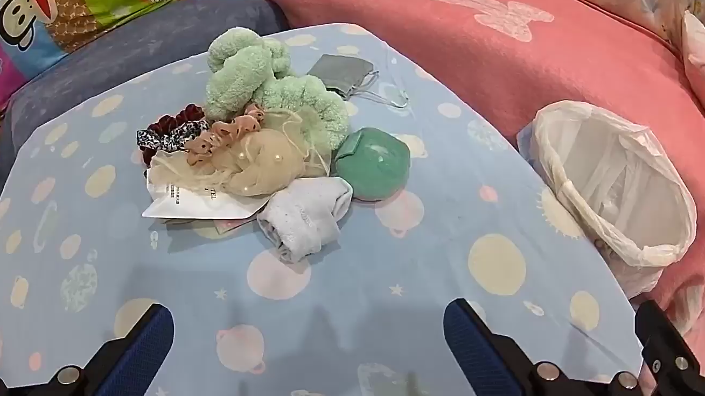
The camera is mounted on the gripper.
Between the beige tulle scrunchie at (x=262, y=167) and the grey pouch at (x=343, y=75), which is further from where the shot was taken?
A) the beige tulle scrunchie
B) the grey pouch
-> B) the grey pouch
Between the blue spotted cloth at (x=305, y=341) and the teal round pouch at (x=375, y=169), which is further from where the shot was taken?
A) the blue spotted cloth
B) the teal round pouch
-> B) the teal round pouch
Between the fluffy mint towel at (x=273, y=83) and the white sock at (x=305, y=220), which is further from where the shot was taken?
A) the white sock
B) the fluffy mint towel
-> B) the fluffy mint towel
